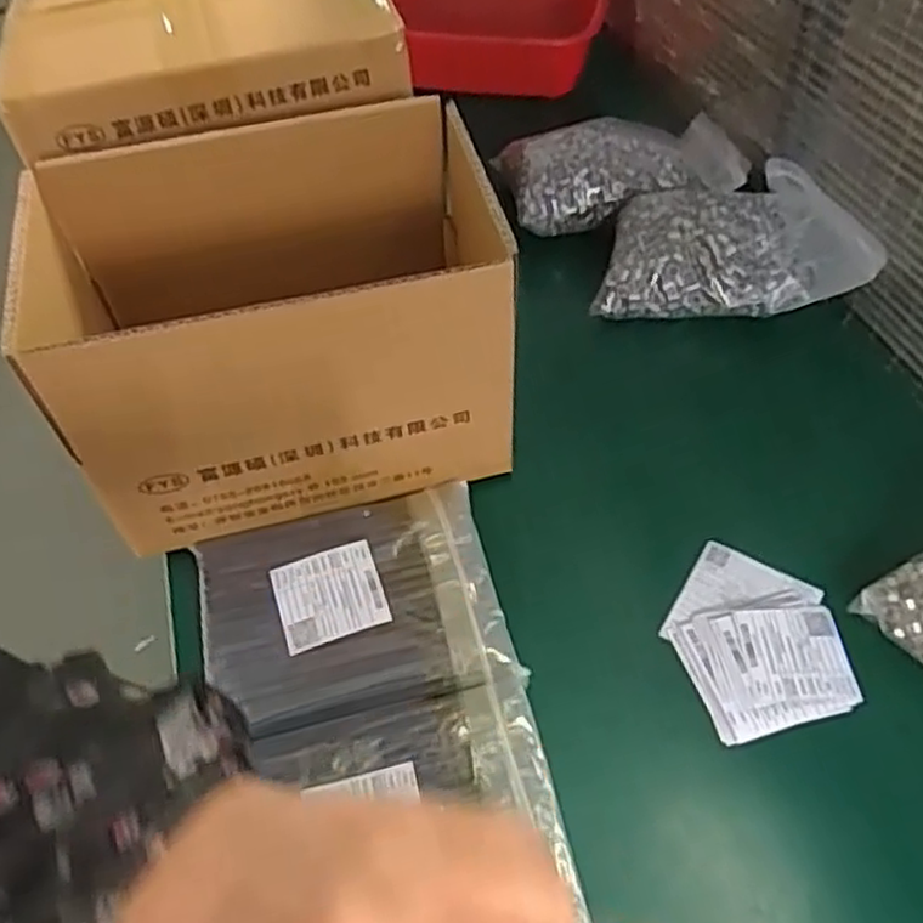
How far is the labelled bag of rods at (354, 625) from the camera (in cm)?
53.3
